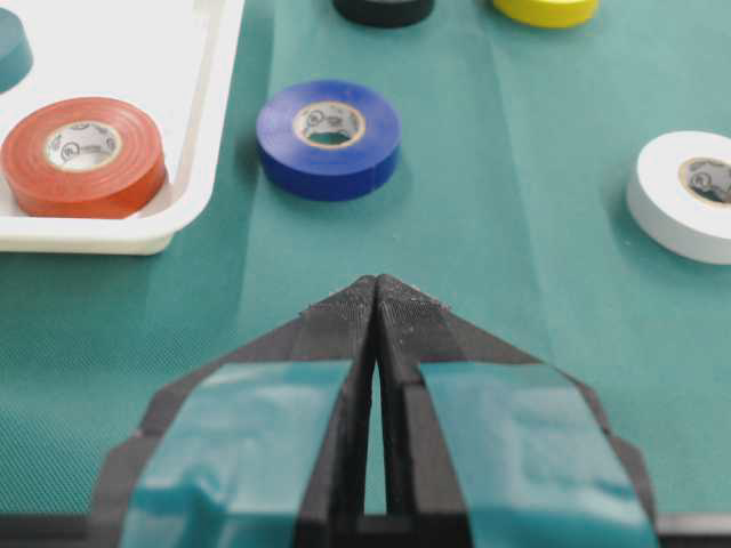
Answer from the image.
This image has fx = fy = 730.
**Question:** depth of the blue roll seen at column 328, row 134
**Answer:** 395 millimeters

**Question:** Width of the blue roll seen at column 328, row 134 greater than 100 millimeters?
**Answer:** no

